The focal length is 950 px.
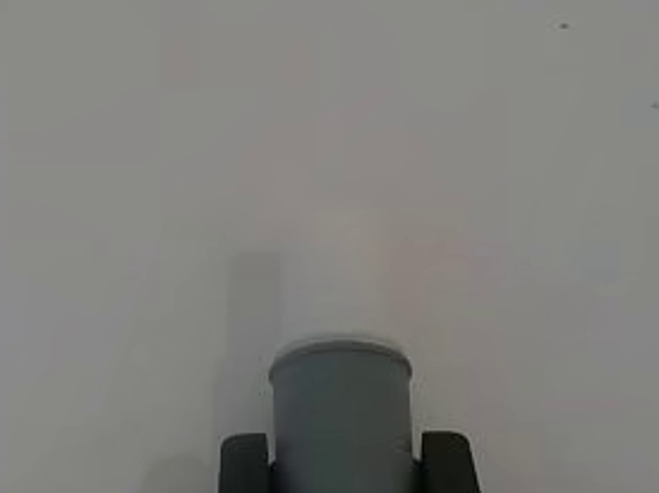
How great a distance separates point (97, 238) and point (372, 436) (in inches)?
3.54

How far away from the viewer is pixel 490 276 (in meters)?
0.20

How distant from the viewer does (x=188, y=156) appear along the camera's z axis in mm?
228

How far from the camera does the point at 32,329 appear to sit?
204 millimetres

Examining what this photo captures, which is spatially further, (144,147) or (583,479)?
(144,147)

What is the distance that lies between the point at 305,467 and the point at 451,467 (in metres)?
0.03

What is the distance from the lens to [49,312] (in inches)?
8.13

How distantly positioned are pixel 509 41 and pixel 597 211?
0.05 meters

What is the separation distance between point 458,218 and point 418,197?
0.035ft

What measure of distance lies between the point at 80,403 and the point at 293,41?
0.11 m

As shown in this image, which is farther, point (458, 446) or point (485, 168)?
point (485, 168)

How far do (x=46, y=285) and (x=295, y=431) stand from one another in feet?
0.26

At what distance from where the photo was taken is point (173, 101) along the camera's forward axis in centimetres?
23.5

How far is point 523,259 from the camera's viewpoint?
0.21 meters

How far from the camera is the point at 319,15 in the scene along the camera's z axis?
0.25 meters

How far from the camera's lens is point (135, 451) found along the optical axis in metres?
0.19

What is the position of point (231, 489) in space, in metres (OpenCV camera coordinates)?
(-0.016, 0.040, 0.153)

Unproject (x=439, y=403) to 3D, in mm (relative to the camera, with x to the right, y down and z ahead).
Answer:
(22, 31, 187)

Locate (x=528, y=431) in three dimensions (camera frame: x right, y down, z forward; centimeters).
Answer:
(3.9, 3.7, 18.3)

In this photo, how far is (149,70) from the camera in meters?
0.24
